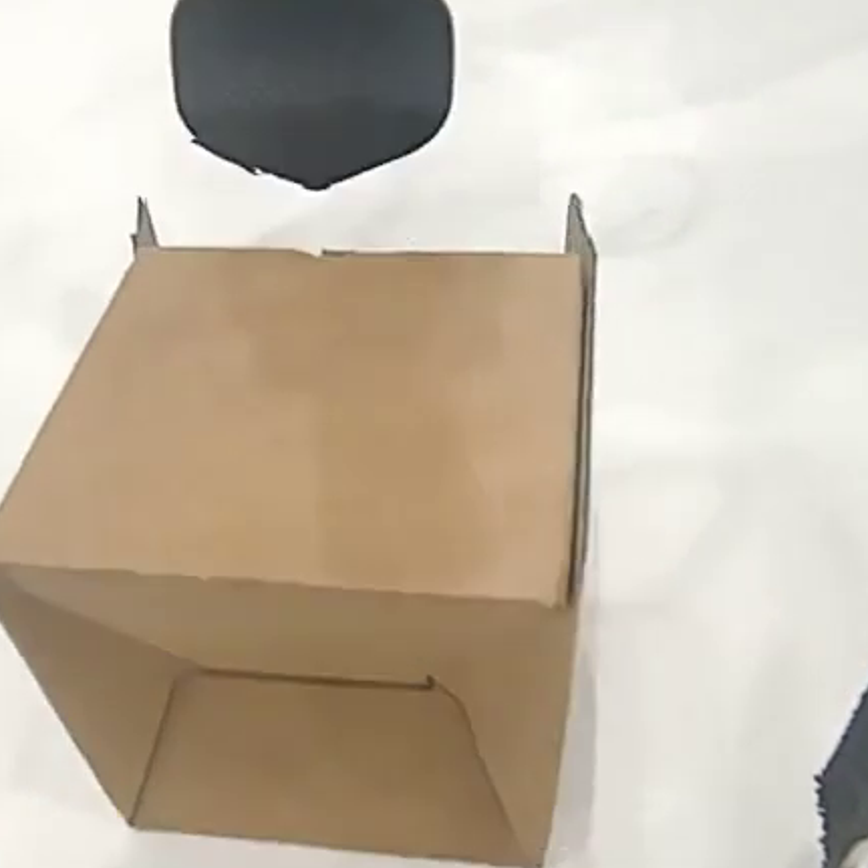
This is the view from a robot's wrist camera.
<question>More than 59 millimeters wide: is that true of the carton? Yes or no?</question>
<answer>Yes.</answer>
